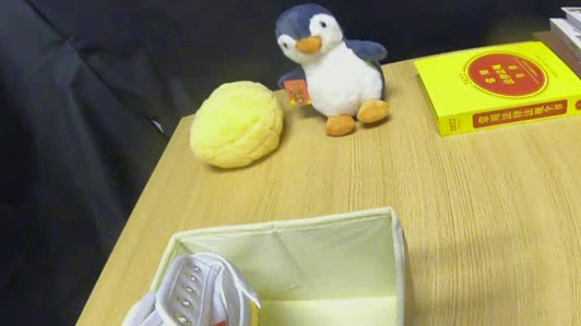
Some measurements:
**Question:** Compare the depth of the open pale-yellow fabric storage box at column 346, row 249 and the penguin toy at column 336, row 71; which is closer to the camera?
**Answer:** open pale-yellow fabric storage box

**Question:** Tell me how far into the scene the yellow round plush at column 238, row 125 sits, measured from the camera. Report lengths in centimetres.
**Answer:** 54.9

**Question:** How far does the yellow round plush at column 238, row 125 sit from the open pale-yellow fabric storage box at column 346, row 249? Report lengths in centimetres.
**Answer:** 33.7

